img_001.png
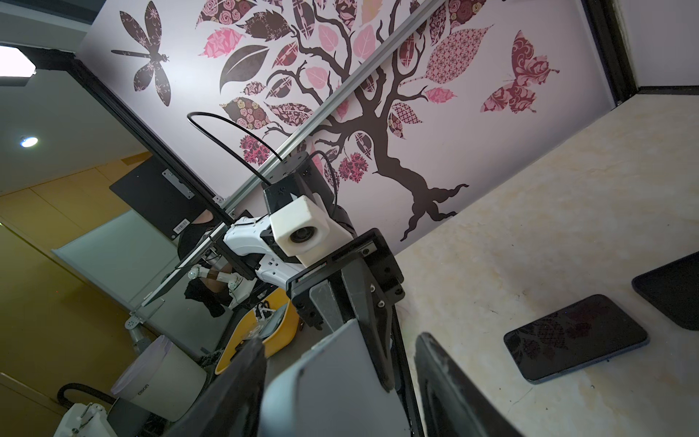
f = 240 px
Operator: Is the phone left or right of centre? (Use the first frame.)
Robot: right
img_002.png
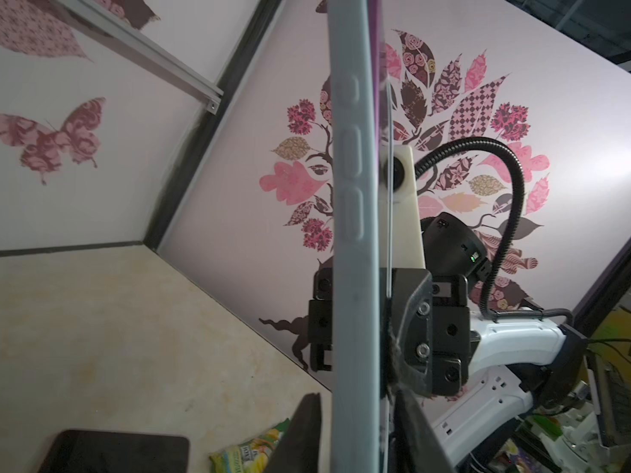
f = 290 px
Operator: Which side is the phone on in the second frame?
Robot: left
